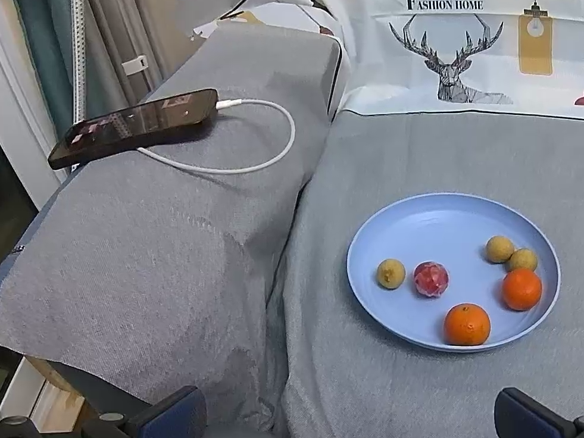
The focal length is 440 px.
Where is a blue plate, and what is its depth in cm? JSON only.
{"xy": [443, 212], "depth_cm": 45.8}
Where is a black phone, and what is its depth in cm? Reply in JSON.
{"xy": [135, 127], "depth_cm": 33.5}
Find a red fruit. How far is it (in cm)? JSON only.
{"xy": [431, 278], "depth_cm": 38.0}
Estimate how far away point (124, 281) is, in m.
0.25
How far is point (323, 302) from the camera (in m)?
0.40
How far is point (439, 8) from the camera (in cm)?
61.6
